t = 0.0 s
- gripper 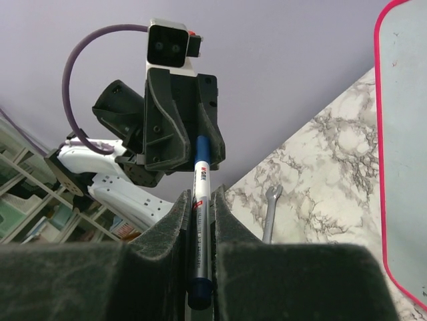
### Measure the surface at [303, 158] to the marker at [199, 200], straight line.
55.5 centimetres

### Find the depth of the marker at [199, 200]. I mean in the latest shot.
13.4 centimetres

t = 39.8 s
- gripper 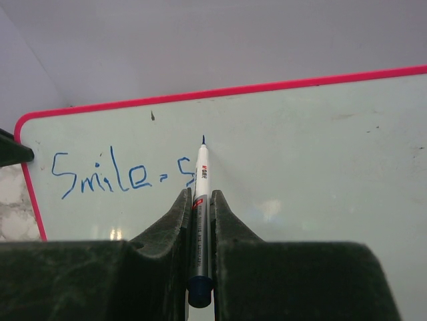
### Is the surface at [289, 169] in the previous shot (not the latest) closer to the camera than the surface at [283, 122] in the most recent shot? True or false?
False

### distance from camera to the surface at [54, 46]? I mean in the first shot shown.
66.1 centimetres

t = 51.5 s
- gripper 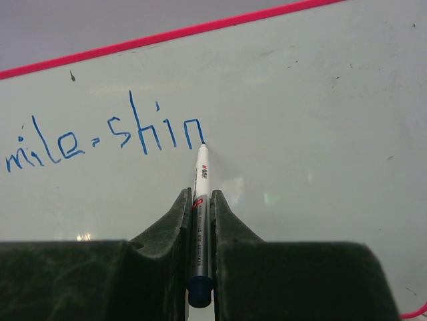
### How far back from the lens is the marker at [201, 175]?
15.6 centimetres

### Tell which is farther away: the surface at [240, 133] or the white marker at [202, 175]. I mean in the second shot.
The surface at [240, 133]

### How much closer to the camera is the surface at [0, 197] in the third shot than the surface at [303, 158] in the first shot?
42.4 centimetres

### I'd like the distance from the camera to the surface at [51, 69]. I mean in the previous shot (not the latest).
72.5 centimetres

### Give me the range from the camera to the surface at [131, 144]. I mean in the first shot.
35.6 centimetres

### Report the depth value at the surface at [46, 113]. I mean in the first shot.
72.6 centimetres

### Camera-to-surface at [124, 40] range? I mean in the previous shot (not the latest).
57.2 centimetres

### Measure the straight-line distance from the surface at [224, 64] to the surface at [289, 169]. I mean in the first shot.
33.4 centimetres

